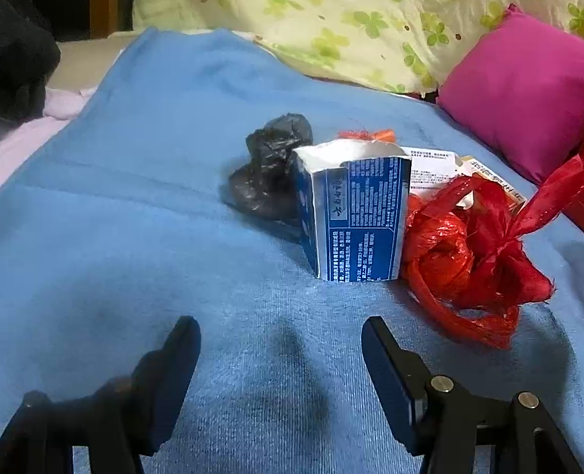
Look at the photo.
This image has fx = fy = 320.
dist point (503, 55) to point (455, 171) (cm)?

48.6 cm

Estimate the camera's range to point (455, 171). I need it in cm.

21.6 cm

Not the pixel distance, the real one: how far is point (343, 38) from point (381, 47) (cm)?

10.8 cm

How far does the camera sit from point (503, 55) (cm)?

44.5 cm

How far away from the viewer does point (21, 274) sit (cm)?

16.4 cm

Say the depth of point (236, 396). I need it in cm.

14.3 cm

